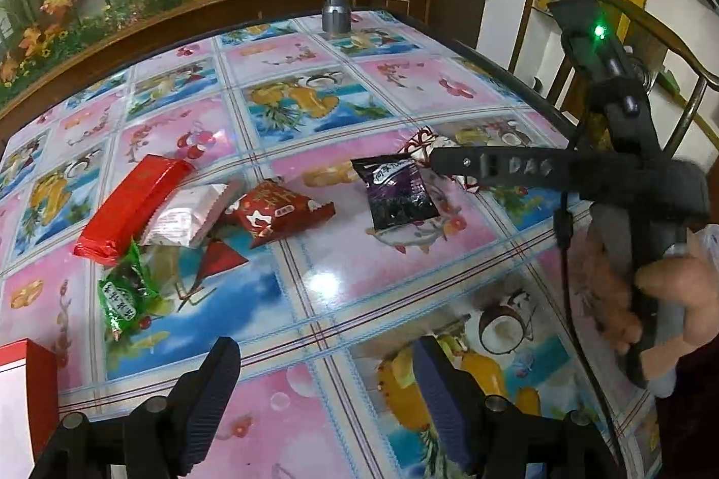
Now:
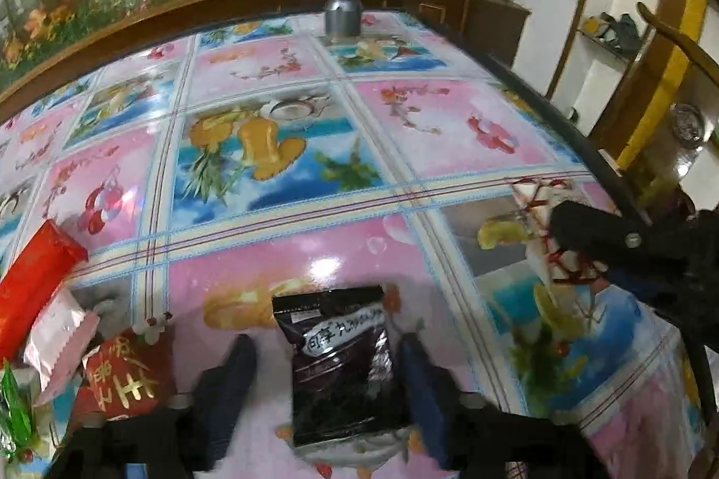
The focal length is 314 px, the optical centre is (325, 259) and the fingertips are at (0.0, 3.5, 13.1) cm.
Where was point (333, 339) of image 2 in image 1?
[389, 170]
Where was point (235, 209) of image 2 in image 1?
[306, 132]
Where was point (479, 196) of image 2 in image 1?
[453, 119]
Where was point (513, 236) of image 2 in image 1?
[477, 138]
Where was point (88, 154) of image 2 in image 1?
[161, 119]
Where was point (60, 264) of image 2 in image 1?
[175, 174]
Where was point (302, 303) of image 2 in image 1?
[367, 161]
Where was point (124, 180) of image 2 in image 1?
[209, 127]
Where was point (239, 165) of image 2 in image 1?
[299, 111]
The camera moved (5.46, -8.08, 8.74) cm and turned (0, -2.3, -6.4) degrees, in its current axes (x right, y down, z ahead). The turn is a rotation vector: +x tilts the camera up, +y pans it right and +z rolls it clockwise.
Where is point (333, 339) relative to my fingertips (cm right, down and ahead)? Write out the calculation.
Same point in image 1: (389, 170)
Lens distortion: small
Corrected for the turn = (389, 170) rotated by (0, 2.3, 6.4) degrees = (412, 178)
Shift in y = 178 - 339 = -161 px
Pixels from centre = 178 - 259 = -81 px
Depth = (focal length · move down - pixels from centre · move ahead) / shift = (314 · (-8.08) - (-81) · 8.74) / (-161) = (-2537.12 - (-707.94)) / (-161) = -1829.18 / (-161) = 11.4 cm
Right of the camera = (x - centre x) · depth / focal length = (333 - 325) · 11.4 / 314 = 0.3 cm
Down from the camera = (y - centre y) · depth / focal length = (339 - 259) · 11.4 / 314 = 2.9 cm
Offset = (right, down, depth) - fingertips = (0.3, 2.9, 11.4) - (0.0, 3.5, 13.1) = (0.3, -0.6, -1.7) cm
Would the fingertips close on that exact spot? yes
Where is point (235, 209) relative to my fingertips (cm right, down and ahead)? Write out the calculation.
Same point in image 1: (306, 132)
Lens distortion: small
Corrected for the turn = (306, 132) rotated by (0, 2.3, 6.4) degrees = (333, 131)
Shift in x = 333 - 235 = 98 px
Pixels from centre = 333 - 325 = 8 px
Depth = (focal length · move right - pixels from centre · move ahead) / shift = (314 · 5.46 - 8 · 8.74) / 98 = (1714.44 - 69.92) / 98 = 1644.52 / 98 = 16.8 cm
Right of the camera ≈ -5.0 cm
Down from the camera ≈ -2.7 cm
Offset = (right, down, depth) - fingertips = (-5.0, -2.7, 16.8) - (0.0, 3.5, 13.1) = (-5.0, -6.2, 3.7) cm
Would the fingertips close on that exact spot? no
